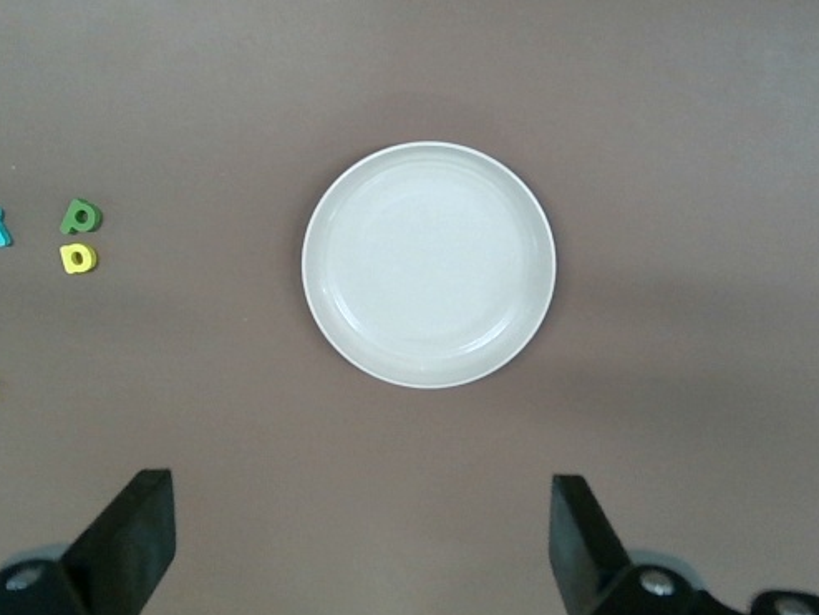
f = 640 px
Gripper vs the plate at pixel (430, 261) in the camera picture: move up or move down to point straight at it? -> up
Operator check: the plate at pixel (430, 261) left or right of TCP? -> right
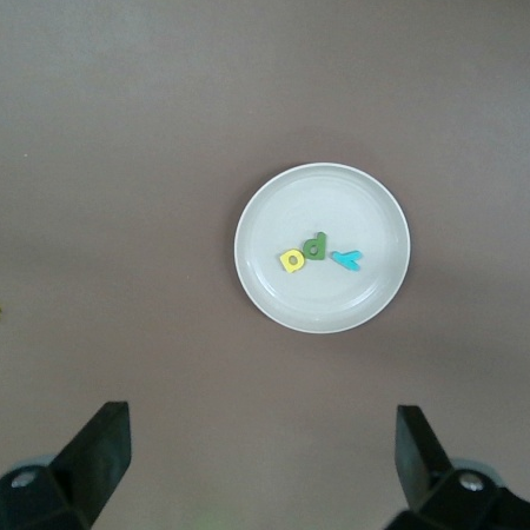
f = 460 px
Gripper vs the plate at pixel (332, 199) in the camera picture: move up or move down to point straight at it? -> up
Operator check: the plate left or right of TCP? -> right
